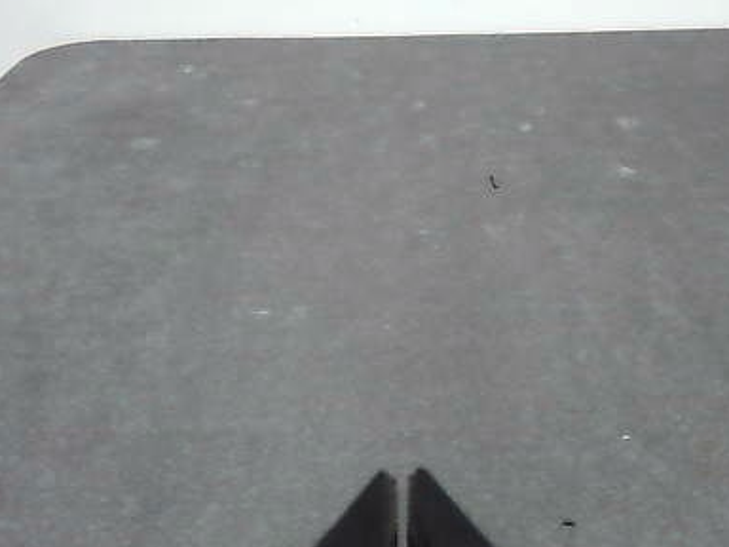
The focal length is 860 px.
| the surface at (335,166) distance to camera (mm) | 500 |
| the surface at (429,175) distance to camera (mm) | 483 |
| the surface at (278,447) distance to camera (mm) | 301 |
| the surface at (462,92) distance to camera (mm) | 594 |
